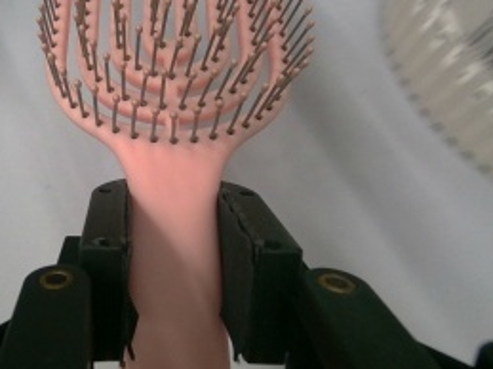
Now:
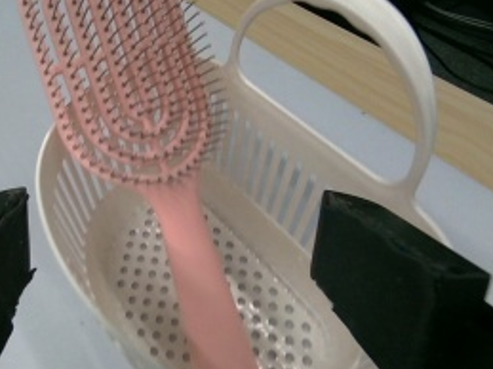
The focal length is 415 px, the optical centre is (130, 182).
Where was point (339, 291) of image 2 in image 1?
on the gripper
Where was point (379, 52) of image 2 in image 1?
out of view
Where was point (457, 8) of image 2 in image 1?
out of view
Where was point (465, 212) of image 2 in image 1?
out of view
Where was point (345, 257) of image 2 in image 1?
on the gripper
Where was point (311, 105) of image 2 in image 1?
out of view
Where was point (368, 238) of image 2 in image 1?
on the gripper
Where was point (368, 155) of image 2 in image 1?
out of view
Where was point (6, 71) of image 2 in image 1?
out of view
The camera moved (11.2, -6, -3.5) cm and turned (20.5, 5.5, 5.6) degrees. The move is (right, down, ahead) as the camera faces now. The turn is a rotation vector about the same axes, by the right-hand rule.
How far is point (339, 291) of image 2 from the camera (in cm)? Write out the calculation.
Same point in image 1: it moves with the camera, so can't triangulate
Depth ~ 8.8 cm
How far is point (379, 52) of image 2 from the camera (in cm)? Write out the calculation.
Same point in image 1: out of view, so can't triangulate
Depth ~ 36.3 cm
